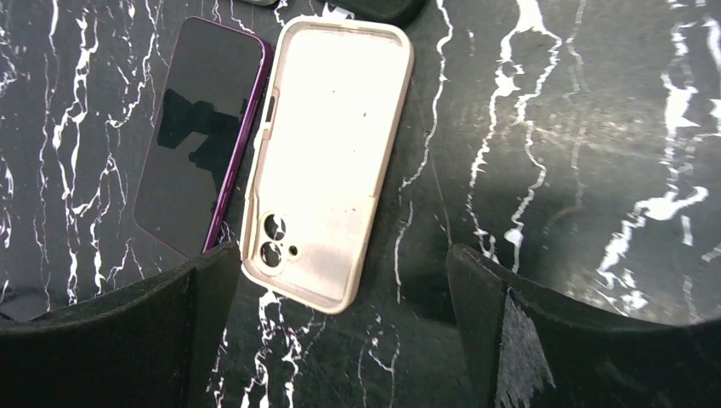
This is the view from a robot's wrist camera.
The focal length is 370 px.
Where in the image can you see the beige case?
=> (342, 251)
